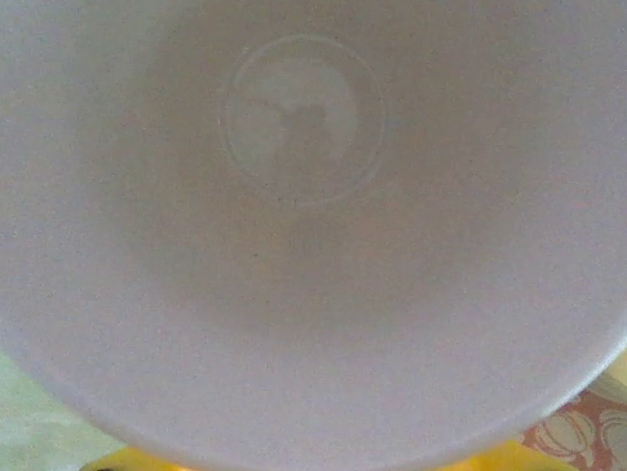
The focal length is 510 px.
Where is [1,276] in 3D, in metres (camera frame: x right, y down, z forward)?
(-0.034, 0.004, 0.056)

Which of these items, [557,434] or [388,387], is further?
[557,434]

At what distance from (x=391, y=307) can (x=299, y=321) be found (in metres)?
0.01

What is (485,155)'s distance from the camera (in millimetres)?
88

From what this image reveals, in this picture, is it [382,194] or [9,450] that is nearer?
[382,194]

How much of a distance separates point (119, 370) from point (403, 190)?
0.08 metres

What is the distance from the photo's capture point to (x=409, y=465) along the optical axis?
0.172 ft

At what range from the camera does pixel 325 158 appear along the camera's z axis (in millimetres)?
140

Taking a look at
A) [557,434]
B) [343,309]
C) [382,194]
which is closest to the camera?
[343,309]

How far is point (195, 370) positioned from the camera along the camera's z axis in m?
0.06

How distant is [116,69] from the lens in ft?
0.27

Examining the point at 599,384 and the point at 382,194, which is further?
the point at 599,384

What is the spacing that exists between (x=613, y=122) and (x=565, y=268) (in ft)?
0.06

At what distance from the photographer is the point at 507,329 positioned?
0.06m

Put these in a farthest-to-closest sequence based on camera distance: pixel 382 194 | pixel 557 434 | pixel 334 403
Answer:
pixel 557 434
pixel 382 194
pixel 334 403

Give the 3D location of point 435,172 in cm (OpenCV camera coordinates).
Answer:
(2.5, -1.3, 10.4)

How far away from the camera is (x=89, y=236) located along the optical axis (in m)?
0.07

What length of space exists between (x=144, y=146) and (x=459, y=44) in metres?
0.06

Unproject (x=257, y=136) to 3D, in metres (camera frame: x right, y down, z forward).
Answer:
(-0.015, -0.026, 0.135)

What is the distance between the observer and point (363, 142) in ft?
0.46

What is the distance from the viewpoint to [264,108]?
0.13 metres

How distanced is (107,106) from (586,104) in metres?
0.07

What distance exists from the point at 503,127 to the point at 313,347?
0.05m
